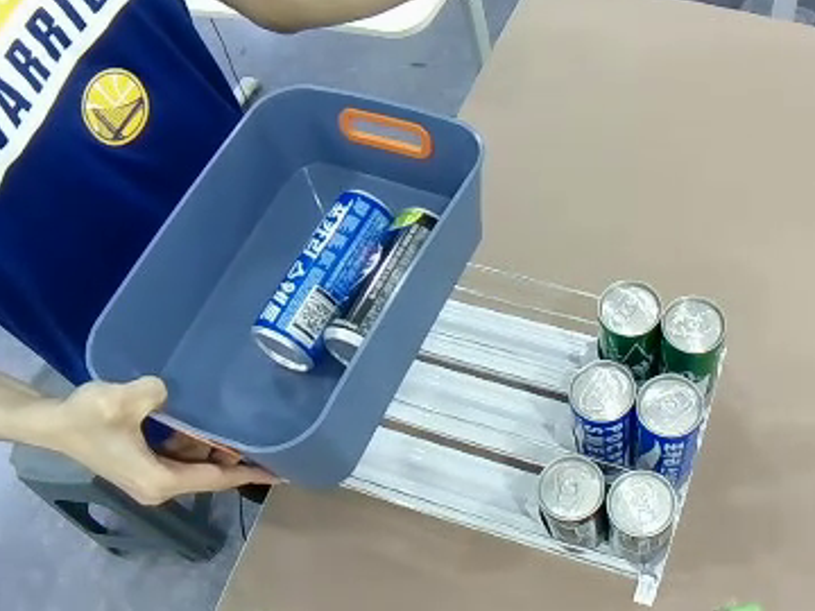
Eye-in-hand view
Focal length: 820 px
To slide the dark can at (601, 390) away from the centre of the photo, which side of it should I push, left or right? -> Left
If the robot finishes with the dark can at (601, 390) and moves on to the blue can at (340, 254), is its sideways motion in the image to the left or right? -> Left
